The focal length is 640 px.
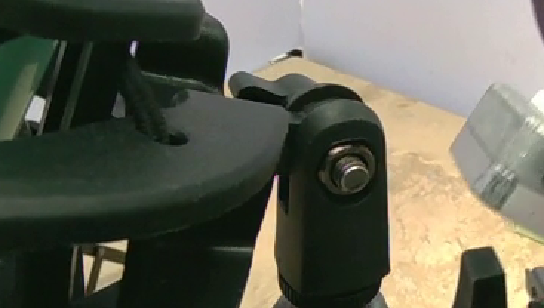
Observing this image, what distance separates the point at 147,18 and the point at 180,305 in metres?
0.047

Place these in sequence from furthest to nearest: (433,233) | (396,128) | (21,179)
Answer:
(396,128) → (433,233) → (21,179)

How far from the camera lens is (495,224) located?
52.8cm

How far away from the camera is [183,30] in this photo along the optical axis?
87 millimetres

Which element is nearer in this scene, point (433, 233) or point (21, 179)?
point (21, 179)

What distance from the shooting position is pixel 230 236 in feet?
0.357

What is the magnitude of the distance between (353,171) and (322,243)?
14 millimetres

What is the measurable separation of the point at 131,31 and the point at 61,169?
0.063ft

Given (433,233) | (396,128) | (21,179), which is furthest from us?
(396,128)

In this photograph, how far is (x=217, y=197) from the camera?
0.078 metres

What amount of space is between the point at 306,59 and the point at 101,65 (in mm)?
856

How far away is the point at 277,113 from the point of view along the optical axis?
10.4 centimetres

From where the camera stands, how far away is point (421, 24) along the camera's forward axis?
74.9 centimetres

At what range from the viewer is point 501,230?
0.521 metres

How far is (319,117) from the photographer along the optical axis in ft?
0.344

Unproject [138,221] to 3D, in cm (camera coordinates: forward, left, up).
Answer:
(7.1, 1.4, -0.7)

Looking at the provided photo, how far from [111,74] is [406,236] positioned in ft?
1.500

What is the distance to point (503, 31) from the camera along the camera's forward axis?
66.4 cm

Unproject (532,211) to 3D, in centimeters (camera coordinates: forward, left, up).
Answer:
(13.5, -5.8, -1.3)

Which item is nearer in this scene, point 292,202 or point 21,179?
point 21,179

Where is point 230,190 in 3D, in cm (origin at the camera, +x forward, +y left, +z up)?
(8.0, 0.5, -0.5)

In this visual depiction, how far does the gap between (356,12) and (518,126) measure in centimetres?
71.2

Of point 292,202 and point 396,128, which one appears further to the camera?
point 396,128
